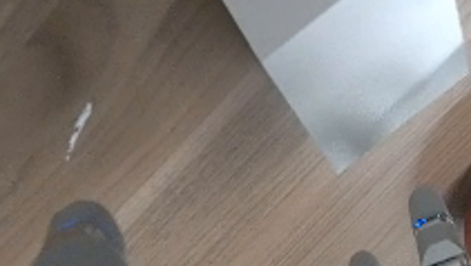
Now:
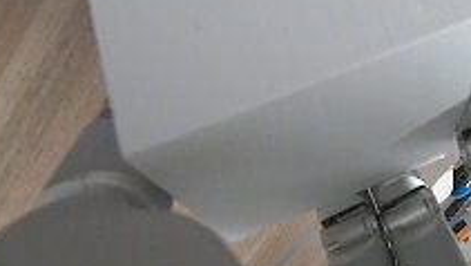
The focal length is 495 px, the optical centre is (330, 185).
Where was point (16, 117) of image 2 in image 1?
[153, 207]
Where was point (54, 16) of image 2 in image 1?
[204, 136]
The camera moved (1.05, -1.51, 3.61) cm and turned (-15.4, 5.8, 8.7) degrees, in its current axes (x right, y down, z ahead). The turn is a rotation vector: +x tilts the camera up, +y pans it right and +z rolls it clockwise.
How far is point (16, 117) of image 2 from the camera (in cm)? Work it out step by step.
In image 1: (153, 207)
Lens distortion: small, but non-square pixels can throw off triangulation
Depth ≈ 20.4 cm
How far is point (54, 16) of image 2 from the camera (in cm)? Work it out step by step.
In image 1: (204, 136)
Lens distortion: small, but non-square pixels can throw off triangulation
Depth ≈ 18.4 cm
